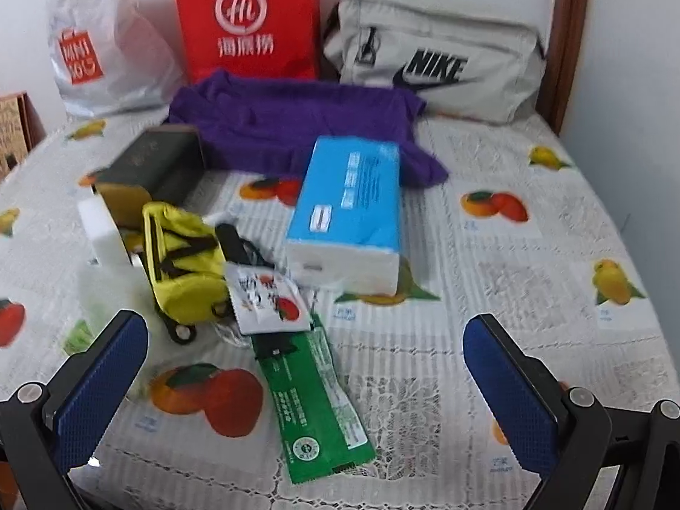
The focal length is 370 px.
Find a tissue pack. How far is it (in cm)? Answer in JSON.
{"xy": [347, 201], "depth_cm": 30.3}
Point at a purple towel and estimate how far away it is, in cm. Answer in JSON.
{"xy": [298, 123], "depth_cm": 53.2}
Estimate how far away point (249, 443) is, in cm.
20.8
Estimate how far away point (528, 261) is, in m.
0.32
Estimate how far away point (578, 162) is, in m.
0.60
